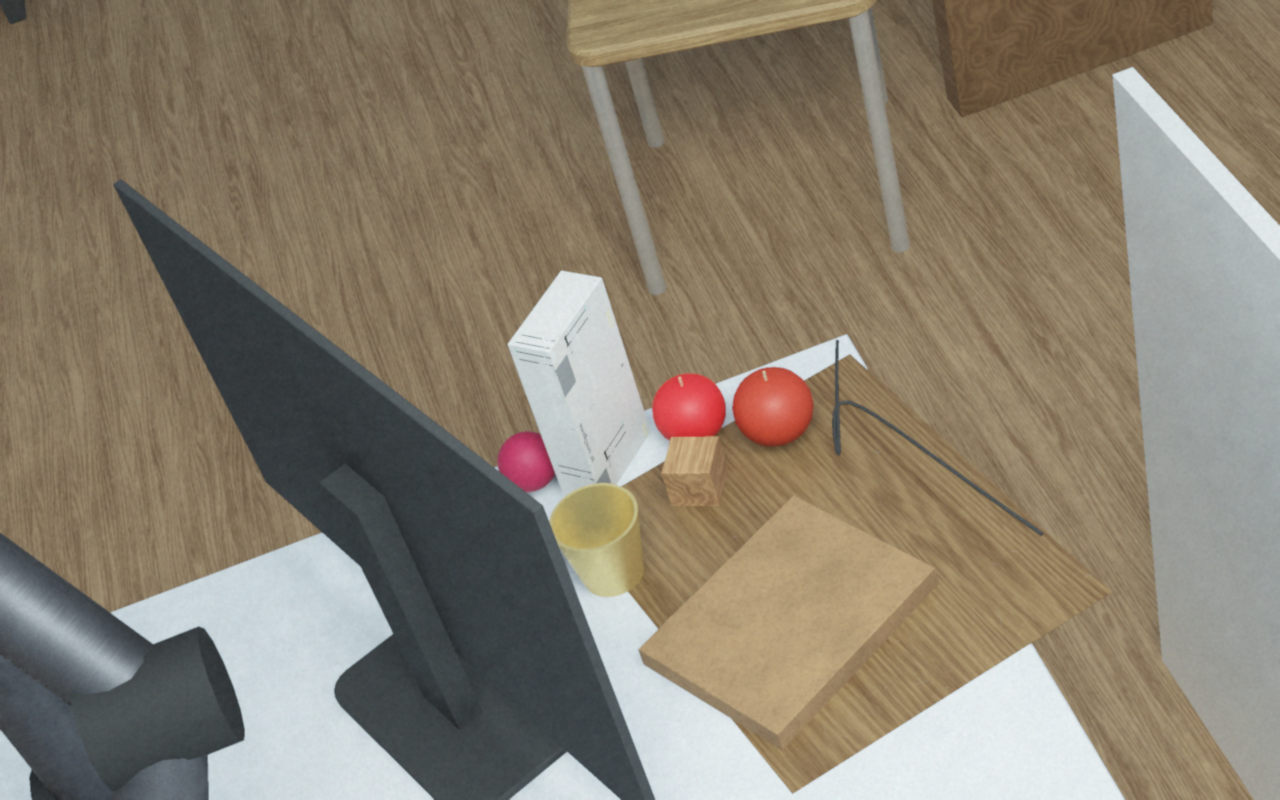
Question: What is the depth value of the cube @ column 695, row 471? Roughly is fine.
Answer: About 1.8 m.

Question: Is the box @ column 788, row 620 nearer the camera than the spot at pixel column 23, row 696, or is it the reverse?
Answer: The spot at pixel column 23, row 696.

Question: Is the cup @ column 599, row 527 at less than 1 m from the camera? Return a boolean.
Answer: False

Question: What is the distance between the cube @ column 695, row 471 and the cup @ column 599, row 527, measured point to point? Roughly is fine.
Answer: About 0.1 m.

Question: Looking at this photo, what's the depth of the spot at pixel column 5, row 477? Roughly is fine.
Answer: About 3.2 m.

